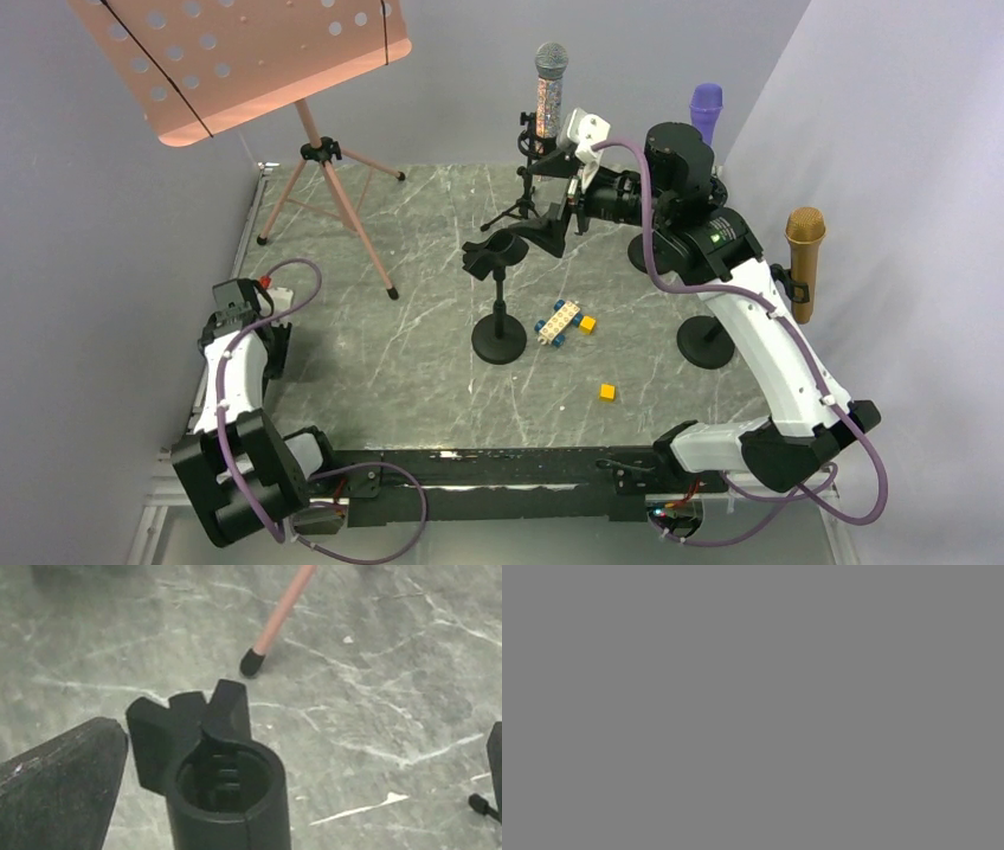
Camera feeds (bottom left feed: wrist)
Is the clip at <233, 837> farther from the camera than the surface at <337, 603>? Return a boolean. false
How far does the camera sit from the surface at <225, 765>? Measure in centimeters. It's roughly 25.4 cm from the lens.
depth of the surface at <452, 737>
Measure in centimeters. Somewhere near 63.3 cm.
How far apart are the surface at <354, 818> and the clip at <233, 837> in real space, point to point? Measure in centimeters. My estimate is 38.5 cm.
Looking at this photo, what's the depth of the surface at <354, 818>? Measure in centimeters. The camera is 58.7 cm from the surface at <354, 818>.
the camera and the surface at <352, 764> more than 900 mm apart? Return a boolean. false
